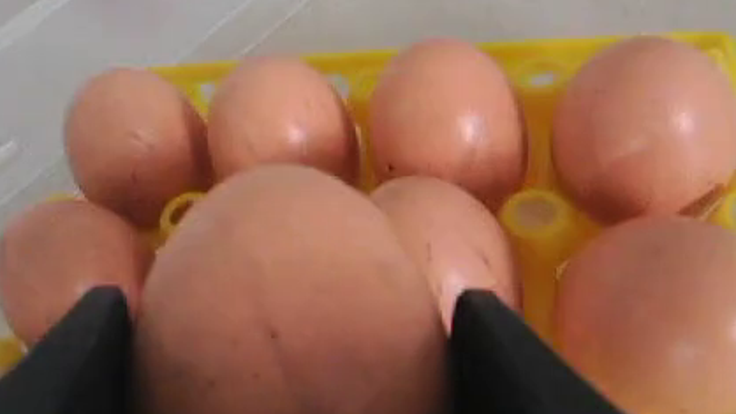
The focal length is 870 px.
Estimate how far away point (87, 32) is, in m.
0.31
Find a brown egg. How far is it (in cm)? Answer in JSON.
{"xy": [291, 376], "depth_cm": 9.2}
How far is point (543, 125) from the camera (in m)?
0.23
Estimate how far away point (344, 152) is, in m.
0.24
